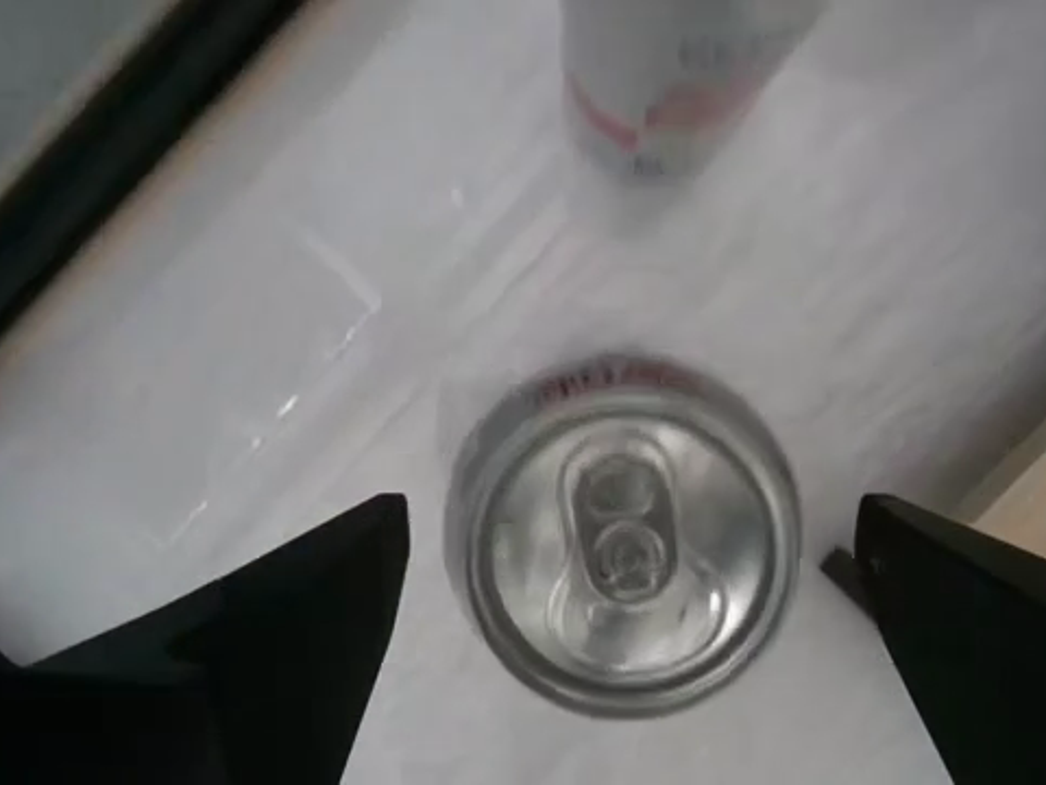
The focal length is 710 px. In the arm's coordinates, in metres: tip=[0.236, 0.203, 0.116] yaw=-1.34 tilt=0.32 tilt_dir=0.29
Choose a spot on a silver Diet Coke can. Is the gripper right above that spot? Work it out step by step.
Silver Diet Coke can: at (674, 62)
Spot straight below the gripper: (601, 447)
Offset right in the image ≈ 0.010 m
Offset up in the image ≈ 0.081 m
Image right, in the arm's axes = (cos(yaw), sin(yaw)) = (cos(-1.34), sin(-1.34)) = (0.229, -0.973)
Image up, in the arm's axes = (-sin(yaw), cos(yaw)) = (0.973, 0.229)
Move = offset right · image right + offset up · image up = 0.010 · (0.229, -0.973) + 0.081 · (0.973, 0.229) = (0.081, 0.009) m
Target = tip + move = (0.236, 0.203) + (0.081, 0.009) = (0.317, 0.212) m
Length of the move = √(0.081² + 0.009²) = 0.081 m
Lined up (within 0.02 m)? 0.081 ≥ 0.02, so no
